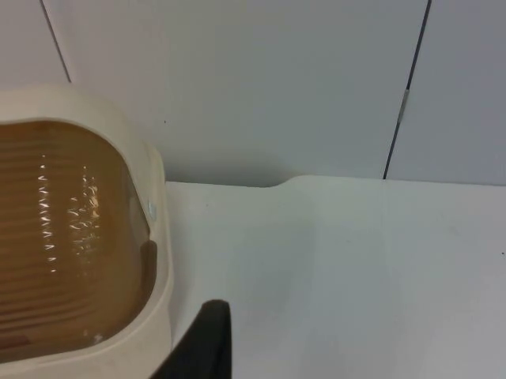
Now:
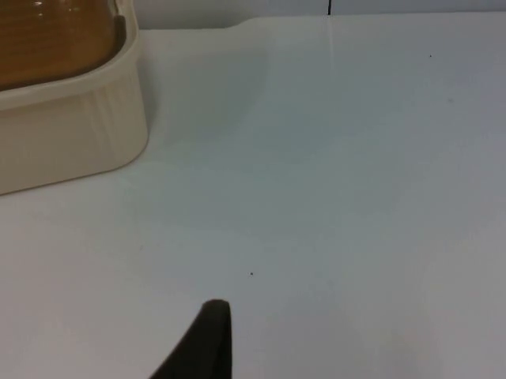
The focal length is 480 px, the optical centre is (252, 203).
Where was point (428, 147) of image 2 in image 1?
out of view
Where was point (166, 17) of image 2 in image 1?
[205, 167]
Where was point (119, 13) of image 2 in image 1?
[151, 236]
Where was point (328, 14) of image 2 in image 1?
[383, 178]
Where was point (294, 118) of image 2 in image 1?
[344, 331]
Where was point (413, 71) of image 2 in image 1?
[486, 272]
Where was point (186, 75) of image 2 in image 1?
[222, 252]
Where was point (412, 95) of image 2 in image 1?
[485, 310]
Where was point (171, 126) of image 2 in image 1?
hidden
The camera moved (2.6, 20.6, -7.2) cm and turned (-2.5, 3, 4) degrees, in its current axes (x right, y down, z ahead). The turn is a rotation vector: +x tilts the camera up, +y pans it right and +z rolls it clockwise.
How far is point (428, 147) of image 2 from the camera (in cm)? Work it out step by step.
Same point in image 1: out of view, so can't triangulate
Depth by eye ≈ 53.7 cm
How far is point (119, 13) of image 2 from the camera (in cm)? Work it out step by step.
Same point in image 1: (151, 236)
Lens distortion: small
With the camera's turn undone = (151, 236) rotated by (2.5, -3, -4) degrees = (127, 223)
Disparity in y = 223 - 13 = 210 px
Pixels from centre = 223 - 203 = 20 px
Depth = (focal length · move down - pixels from centre · move ahead) / disparity = (480 · 20.6 - 20 · (-7.2)) / 210 = (9888 - (-144)) / 210 = 10032 / 210 = 47.8 cm
